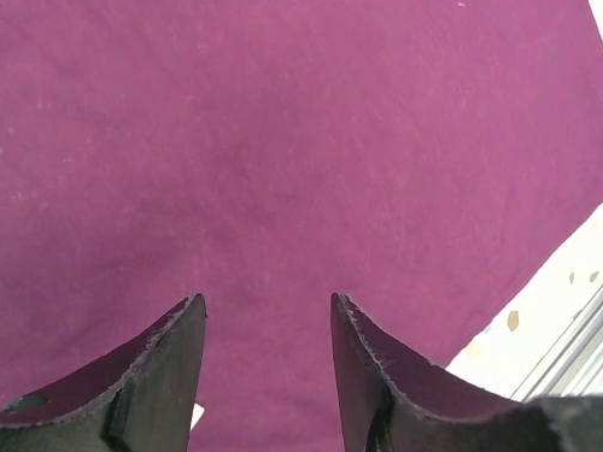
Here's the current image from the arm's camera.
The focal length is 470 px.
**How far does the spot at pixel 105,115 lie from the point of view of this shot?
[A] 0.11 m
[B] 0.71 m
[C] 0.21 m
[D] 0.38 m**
C

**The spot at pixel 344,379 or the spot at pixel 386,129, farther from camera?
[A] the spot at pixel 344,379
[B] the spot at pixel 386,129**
B

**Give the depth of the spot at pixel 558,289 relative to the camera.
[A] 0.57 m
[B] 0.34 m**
B

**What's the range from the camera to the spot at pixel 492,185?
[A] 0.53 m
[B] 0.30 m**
B

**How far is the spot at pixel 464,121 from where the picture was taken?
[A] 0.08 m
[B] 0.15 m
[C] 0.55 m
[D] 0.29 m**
D

